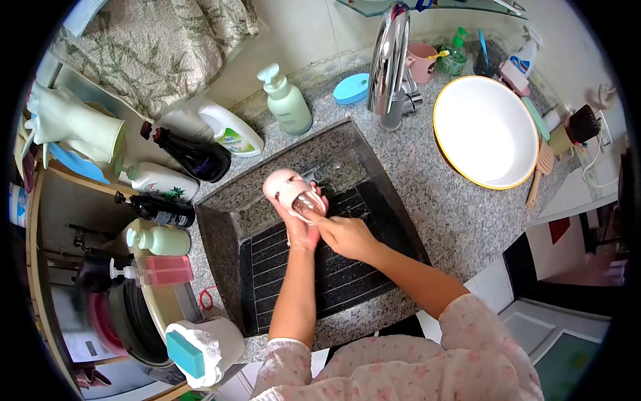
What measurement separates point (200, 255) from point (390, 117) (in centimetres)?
58.9

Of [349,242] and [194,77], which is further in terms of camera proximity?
[349,242]

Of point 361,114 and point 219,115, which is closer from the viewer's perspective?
point 219,115

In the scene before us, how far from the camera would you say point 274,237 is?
631 millimetres

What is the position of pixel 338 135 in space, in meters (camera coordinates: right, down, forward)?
(0.043, -0.182, 0.562)

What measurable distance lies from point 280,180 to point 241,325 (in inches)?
15.80

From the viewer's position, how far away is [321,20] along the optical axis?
0.932 feet

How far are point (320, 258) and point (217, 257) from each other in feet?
0.974

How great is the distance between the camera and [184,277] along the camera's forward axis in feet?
1.531

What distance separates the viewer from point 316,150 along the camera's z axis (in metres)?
0.587

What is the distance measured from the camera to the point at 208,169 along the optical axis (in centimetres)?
45.2

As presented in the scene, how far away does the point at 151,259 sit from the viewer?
1.163 feet

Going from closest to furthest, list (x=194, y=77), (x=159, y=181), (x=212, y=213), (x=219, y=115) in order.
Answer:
(x=194, y=77), (x=219, y=115), (x=159, y=181), (x=212, y=213)

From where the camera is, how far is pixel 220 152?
0.483m

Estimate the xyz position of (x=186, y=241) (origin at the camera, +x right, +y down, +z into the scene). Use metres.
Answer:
(-0.387, 0.118, 0.476)

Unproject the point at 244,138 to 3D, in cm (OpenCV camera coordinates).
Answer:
(-17.9, -13.9, 42.5)

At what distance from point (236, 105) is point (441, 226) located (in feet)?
1.725

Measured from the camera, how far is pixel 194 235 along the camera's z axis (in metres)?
0.489

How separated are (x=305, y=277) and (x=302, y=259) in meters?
0.039

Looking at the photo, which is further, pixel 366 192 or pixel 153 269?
pixel 366 192

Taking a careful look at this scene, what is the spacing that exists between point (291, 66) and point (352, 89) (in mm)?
154

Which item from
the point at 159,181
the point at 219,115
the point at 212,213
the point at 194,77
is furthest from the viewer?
the point at 212,213

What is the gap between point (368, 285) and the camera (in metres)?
0.419
